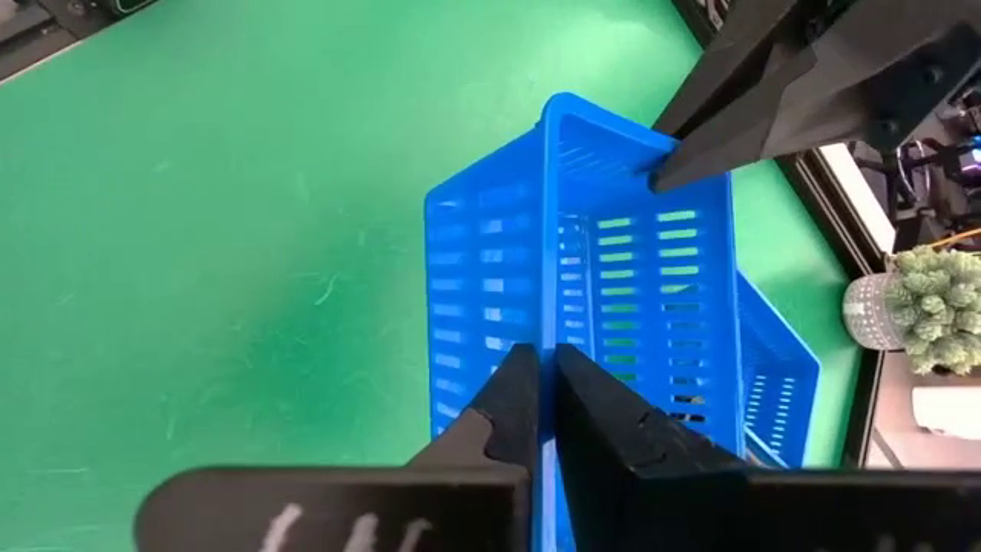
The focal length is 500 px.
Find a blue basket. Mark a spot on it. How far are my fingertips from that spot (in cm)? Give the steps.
Where the fingertips would meet: at (541, 366), depth ≈ 10.9 cm
Blue basket: at (584, 261), depth ≈ 19.7 cm
Forward = object depth − fingertip depth = 19.7 − 10.9 = 8.8 cm
Right of the fingertips ≈ 2.6 cm
Down from the fingertips ≈ -2.6 cm
Total distance = √(forward² + right² + down²) = √(8.8² + 2.6² + (-2.6)²) = 9.5 cm
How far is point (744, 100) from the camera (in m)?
0.133
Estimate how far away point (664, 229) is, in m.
0.179
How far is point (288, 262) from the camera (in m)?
0.267
